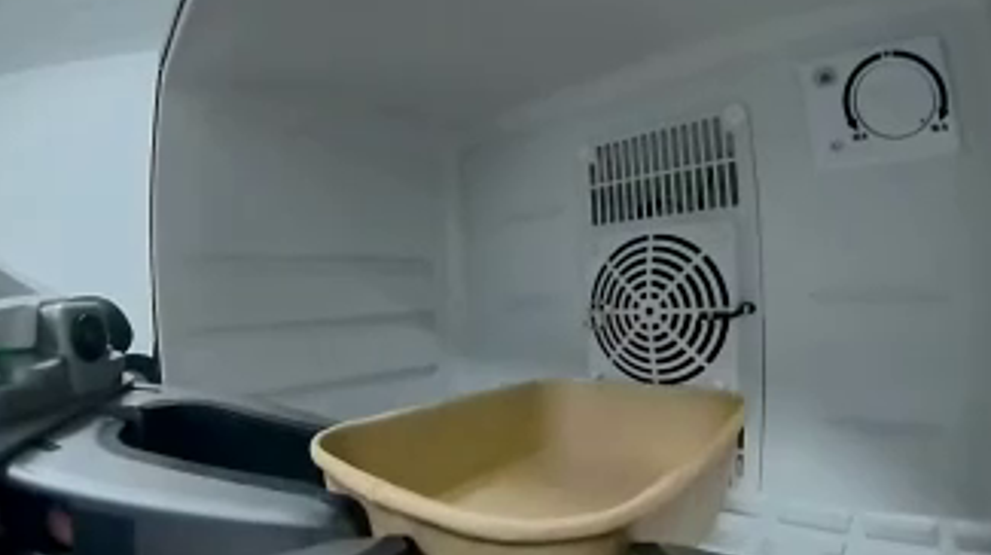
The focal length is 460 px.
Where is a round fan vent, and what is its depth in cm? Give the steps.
Position in the image: (663, 306)
Edges: (608, 257), (711, 361)
Apparent span = sqrt((711 - 608)^2 + (361 - 257)^2) = 146 px
Actual span ≈ 8.1 cm
Distance = focal length * actual span / apparent span = 460 * 8.1 / 146 = 25.5 cm
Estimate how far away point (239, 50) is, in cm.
18.4
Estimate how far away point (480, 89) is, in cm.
25.9
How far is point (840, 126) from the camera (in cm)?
17.6
